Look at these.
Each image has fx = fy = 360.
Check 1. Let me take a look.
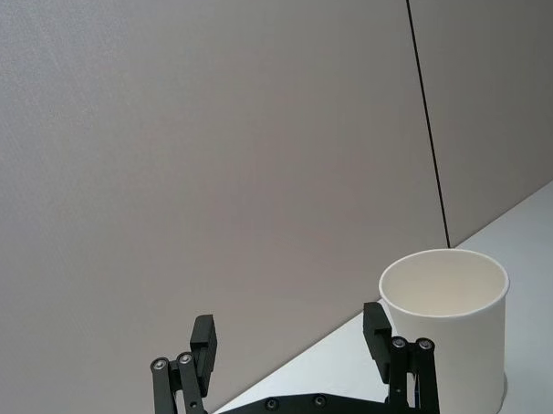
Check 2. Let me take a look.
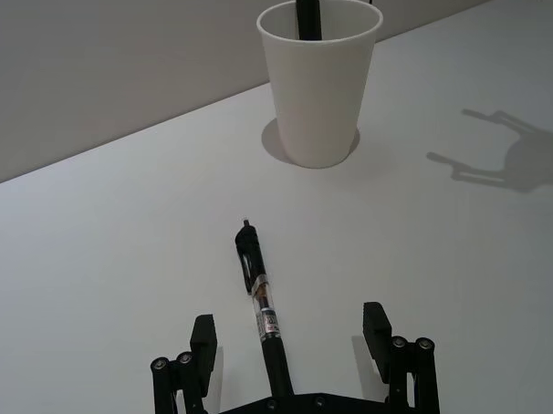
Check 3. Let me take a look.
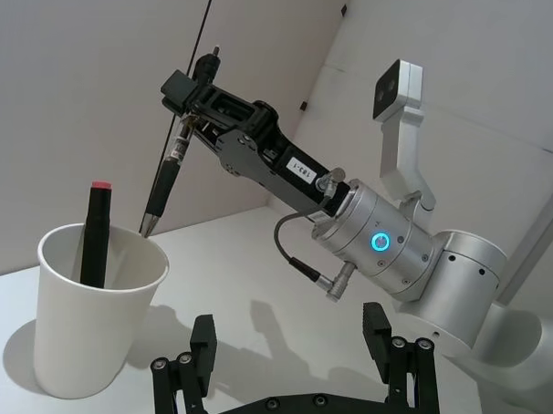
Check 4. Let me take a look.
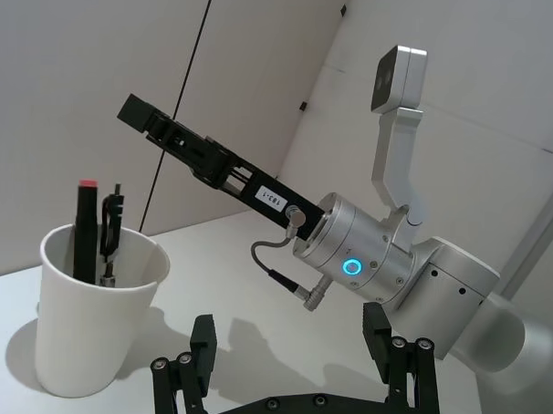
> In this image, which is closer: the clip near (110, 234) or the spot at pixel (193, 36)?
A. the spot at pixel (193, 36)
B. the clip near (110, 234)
B
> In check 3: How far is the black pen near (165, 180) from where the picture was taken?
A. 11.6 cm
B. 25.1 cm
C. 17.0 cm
B
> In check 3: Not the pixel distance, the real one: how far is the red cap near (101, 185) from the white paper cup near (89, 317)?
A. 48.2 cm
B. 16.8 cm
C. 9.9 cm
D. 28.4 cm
C
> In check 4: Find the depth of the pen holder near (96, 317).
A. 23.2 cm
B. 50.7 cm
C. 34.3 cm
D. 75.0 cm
A
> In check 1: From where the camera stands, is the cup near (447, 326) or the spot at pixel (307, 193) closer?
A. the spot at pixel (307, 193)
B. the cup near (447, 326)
B
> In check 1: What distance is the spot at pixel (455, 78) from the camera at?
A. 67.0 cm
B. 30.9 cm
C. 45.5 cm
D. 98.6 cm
C
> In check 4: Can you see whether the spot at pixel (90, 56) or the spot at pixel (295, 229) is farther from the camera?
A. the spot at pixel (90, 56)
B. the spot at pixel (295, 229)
A
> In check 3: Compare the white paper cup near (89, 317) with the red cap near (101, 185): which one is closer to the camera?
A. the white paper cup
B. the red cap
A
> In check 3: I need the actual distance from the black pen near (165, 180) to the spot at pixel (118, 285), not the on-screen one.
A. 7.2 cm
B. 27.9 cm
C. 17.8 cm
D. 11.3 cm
D
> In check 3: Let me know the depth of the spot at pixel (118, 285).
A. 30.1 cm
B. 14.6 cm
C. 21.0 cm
A
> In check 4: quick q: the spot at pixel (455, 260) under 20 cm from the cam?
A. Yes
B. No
B
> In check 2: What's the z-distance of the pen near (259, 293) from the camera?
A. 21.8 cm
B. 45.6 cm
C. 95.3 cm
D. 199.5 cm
A
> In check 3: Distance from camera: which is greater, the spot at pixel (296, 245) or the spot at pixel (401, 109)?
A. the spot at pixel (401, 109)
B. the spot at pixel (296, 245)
B
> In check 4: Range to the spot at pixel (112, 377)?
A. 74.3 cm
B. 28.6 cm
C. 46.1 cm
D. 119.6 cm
B
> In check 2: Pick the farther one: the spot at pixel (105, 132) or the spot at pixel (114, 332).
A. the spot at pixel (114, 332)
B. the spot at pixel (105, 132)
B
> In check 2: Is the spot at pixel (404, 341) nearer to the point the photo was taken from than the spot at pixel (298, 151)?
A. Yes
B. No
A
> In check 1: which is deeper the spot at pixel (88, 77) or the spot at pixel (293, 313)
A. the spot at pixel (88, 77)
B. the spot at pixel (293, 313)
B
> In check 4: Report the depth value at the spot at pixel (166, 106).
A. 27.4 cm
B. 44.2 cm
B
